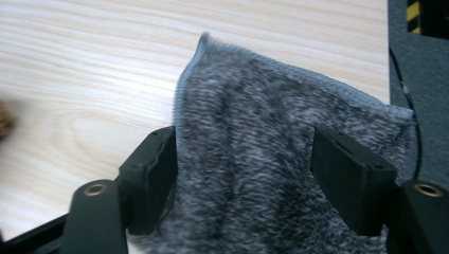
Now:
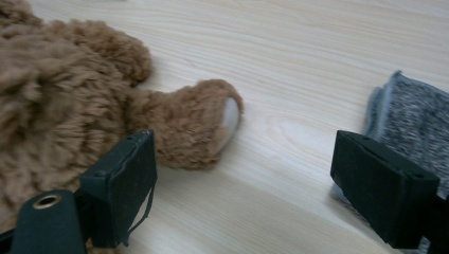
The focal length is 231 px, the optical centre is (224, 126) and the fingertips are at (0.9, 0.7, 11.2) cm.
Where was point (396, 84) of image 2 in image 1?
[206, 51]
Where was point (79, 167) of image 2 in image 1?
out of view
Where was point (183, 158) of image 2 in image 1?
out of view
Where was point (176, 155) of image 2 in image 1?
out of view
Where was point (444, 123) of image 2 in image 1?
[251, 100]
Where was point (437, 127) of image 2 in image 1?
[242, 107]
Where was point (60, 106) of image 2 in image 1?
out of view
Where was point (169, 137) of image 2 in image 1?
out of view
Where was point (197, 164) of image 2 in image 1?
out of view
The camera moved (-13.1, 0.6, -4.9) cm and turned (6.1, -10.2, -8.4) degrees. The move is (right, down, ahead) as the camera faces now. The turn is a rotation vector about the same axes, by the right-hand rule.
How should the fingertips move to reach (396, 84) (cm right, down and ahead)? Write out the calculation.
Match in image 1: (206, 51)
Lens distortion: small
Corrected for the turn = (206, 51) rotated by (-6.1, 10.2, 8.4) degrees = (256, 78)
Shift in x = 256 - 396 = -140 px
Pixels from centre = 256 - 224 = 32 px
Depth = (focal length * move right - pixels from centre * move ahead) / shift = (231 * (-13.1) - 32 * (-4.9)) / (-140) = (-3026.1 - (-156.8)) / (-140) = -2869.3 / (-140) = 20.5 cm
Right of the camera: about 15.5 cm
Down from the camera: about -3.8 cm
Offset = (right, down, depth) - fingertips = (15.5, -3.8, 20.5) - (0.9, 0.7, 11.2) = (14.6, -4.5, 9.3) cm
Is that point where the fingertips would close? no
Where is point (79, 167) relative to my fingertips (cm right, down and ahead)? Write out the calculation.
Match in image 1: out of view, so can't triangulate
Depth by eye: about 13.2 cm
Right of the camera = (x - centre x) * depth / focal length = (79 - 224) * 13.2 / 231 = -8.3 cm
Down from the camera = (y - centre y) * depth / focal length = (167 - 126) * 13.2 / 231 = 2.3 cm
Offset = (right, down, depth) - fingertips = (-8.3, 2.3, 13.2) - (0.9, 0.7, 11.2) = (-9.2, 1.6, 2.0) cm
Is that point where the fingertips would close? no
